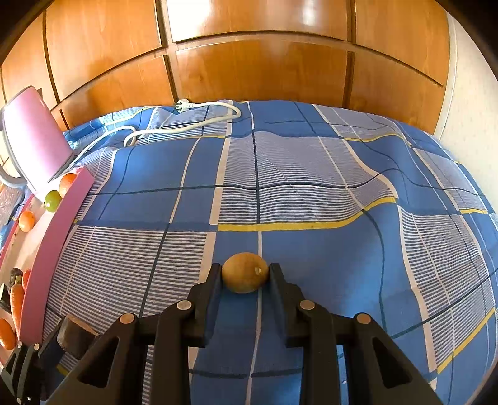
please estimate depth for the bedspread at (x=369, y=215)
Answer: about 13.3 cm
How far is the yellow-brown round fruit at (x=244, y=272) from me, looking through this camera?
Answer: about 10.7 cm
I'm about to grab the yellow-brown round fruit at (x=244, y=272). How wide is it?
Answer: about 2.8 cm
